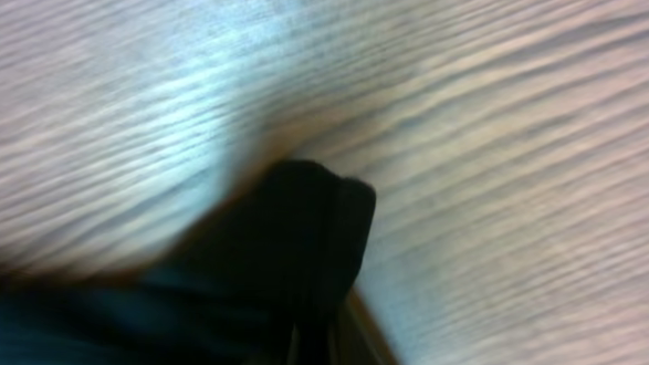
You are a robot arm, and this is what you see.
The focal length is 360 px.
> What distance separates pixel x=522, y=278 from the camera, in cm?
roughly 16.4 cm
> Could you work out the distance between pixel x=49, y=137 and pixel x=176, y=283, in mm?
roughly 73 mm
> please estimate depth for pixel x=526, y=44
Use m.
roughly 0.141 m
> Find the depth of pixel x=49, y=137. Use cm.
roughly 12.9 cm
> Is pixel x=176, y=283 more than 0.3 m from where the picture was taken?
no
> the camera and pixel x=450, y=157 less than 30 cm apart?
yes
